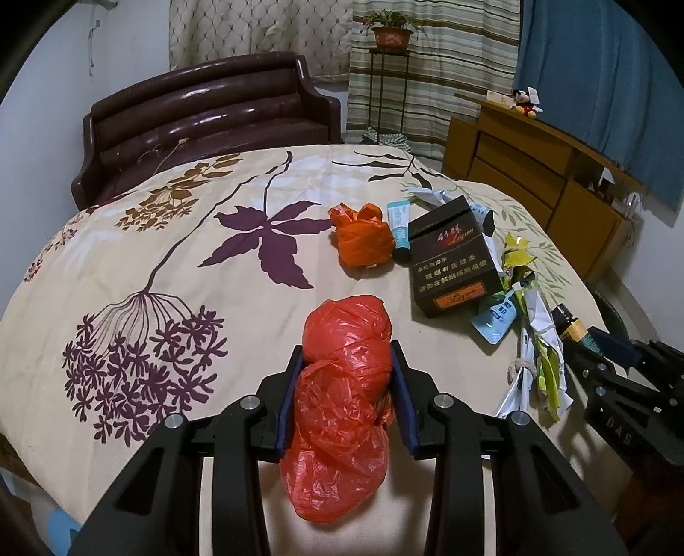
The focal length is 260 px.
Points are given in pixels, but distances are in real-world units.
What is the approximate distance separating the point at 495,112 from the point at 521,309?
154.9 cm

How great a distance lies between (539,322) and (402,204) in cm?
17.1

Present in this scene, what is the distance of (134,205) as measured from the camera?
28.0 cm

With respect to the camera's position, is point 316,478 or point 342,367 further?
point 342,367

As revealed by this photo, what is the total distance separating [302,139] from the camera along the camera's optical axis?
5.037 ft

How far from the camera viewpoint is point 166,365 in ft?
0.425

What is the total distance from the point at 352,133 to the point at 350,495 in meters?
2.482

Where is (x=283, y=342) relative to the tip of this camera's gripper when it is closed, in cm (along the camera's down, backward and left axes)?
(-0.2, -2.0, 3.7)

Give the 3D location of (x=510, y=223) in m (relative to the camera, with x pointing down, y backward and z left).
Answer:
(-0.075, -0.260, -0.193)

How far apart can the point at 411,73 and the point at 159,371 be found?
233.7 centimetres

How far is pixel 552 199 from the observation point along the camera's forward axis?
0.958 meters

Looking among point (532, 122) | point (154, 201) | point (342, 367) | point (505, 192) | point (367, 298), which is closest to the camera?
point (342, 367)

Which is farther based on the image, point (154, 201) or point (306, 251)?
point (154, 201)

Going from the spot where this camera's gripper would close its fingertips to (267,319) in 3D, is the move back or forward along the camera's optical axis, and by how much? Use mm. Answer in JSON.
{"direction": "forward", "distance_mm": 30}

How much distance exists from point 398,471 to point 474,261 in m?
0.124

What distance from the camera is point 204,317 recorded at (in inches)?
6.21

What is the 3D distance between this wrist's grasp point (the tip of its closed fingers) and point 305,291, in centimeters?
6.5

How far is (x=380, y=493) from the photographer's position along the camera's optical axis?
93 mm

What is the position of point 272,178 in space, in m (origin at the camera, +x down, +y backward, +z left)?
(-0.138, -0.305, 0.093)

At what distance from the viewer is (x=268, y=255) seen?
0.202 m

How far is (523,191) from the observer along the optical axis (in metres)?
1.138

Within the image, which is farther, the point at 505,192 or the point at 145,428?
the point at 505,192

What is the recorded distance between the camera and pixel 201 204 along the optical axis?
26.7 cm

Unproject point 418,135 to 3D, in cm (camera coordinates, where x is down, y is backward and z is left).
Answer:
(-128.8, -189.3, -61.0)

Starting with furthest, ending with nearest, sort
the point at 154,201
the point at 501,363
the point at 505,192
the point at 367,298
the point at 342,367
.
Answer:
the point at 505,192 → the point at 154,201 → the point at 501,363 → the point at 367,298 → the point at 342,367

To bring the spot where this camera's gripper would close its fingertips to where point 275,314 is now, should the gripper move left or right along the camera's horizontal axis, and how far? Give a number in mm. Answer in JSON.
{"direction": "left", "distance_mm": 45}

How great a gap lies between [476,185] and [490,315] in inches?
10.21
